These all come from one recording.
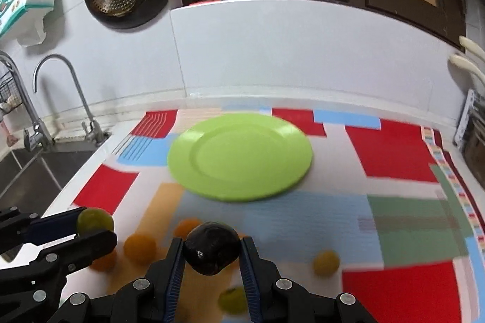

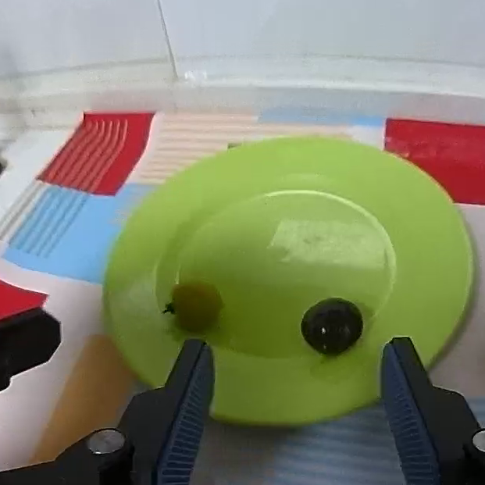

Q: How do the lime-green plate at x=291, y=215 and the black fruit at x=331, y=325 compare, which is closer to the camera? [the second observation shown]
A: The black fruit
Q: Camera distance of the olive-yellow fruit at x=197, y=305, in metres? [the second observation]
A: 0.248 meters
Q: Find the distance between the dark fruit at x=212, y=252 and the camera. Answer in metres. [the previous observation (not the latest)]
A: 0.101 meters
